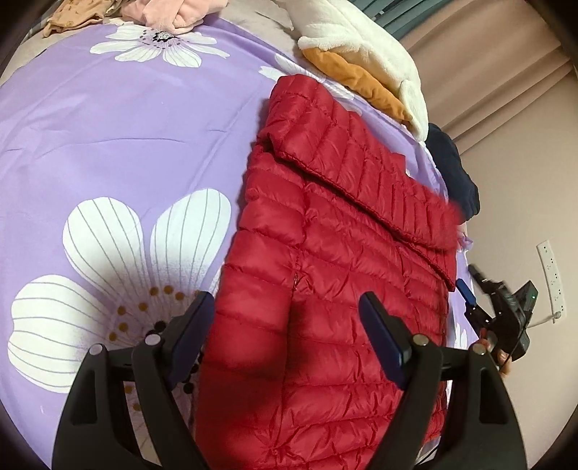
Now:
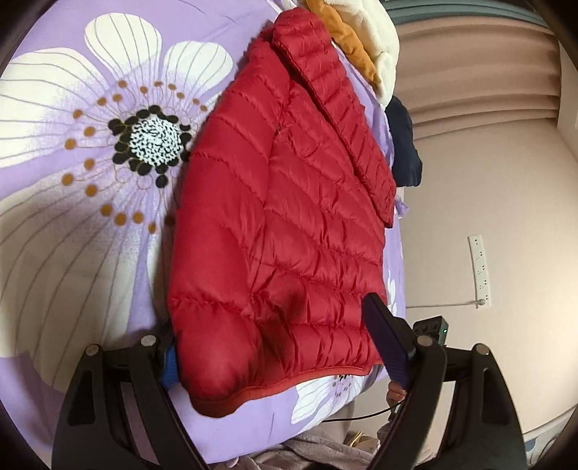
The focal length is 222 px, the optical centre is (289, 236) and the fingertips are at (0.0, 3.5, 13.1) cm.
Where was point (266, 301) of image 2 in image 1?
[288, 452]
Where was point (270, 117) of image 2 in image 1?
[283, 275]
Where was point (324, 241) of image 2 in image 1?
[358, 378]
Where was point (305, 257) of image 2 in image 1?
[331, 407]
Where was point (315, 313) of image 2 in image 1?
[341, 445]
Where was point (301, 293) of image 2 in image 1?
[326, 437]
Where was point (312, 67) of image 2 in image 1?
[329, 161]
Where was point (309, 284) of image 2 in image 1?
[336, 426]
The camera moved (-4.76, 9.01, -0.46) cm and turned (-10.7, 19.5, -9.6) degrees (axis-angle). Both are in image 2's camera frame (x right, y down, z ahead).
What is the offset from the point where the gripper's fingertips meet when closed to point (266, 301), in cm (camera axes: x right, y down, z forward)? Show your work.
Same point in image 1: (288, 452)
Lens distortion: too large to triangulate
Depth by eye ≈ 11.9 cm
Right of the camera = (x − centre x) × depth ÷ focal length = (266 − 289) × 11.9 ÷ 222 = -1.2 cm
Down from the camera = (y − centre y) × depth ÷ focal length = (301 − 236) × 11.9 ÷ 222 = 3.5 cm
Offset = (right, down, depth) − fingertips = (-1.2, 3.5, 11.9) − (0.0, 3.5, 13.1) = (-1.2, 0.0, -1.2) cm
Is that point where the fingertips would close? yes
